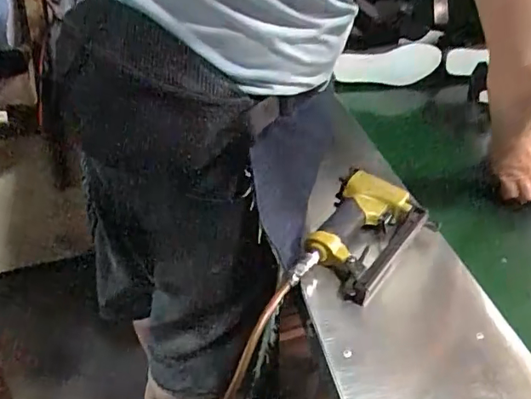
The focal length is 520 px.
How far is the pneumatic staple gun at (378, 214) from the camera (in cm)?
66.9
